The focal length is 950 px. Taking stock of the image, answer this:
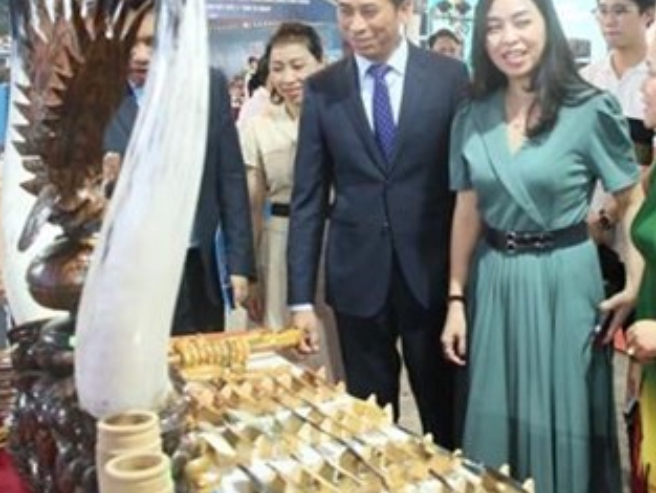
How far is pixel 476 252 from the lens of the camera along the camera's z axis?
2.02 meters

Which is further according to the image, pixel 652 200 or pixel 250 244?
pixel 250 244

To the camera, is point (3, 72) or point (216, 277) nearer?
point (216, 277)

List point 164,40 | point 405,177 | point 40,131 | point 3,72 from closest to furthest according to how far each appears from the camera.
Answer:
point 164,40
point 40,131
point 405,177
point 3,72

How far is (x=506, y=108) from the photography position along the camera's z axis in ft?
6.38

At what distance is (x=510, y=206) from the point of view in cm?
186

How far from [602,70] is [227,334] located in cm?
223

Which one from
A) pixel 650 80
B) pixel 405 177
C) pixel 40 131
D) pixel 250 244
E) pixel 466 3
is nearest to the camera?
pixel 40 131

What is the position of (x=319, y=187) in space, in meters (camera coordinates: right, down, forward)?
(-0.02, -0.14, 2.24)

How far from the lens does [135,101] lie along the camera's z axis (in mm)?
2339

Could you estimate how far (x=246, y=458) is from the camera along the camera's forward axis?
1.21 metres

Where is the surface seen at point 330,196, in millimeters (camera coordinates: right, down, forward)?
(6, -120, 2272)

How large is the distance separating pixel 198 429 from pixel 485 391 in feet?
2.66

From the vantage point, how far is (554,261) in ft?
6.12

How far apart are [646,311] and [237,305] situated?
1234 millimetres

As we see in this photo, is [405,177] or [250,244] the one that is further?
[250,244]

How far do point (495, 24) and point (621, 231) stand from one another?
3.06ft

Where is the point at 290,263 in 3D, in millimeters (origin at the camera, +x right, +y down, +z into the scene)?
(-85, 37, 2241)

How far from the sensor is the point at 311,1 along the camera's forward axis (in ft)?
30.0

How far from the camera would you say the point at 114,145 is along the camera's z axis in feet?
7.51

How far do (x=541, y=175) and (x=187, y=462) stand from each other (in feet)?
3.31

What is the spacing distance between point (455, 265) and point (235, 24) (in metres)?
7.04

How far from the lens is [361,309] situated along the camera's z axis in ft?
7.06
